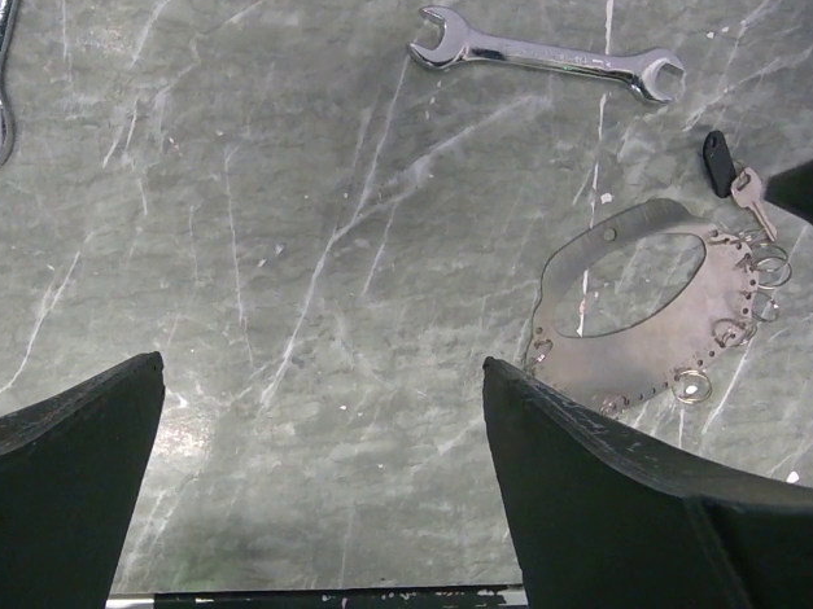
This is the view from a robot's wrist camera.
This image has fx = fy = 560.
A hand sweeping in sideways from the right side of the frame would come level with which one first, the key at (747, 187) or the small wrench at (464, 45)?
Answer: The key.
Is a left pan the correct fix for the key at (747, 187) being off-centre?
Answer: No.
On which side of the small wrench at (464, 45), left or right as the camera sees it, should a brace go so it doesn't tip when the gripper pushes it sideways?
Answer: Right.
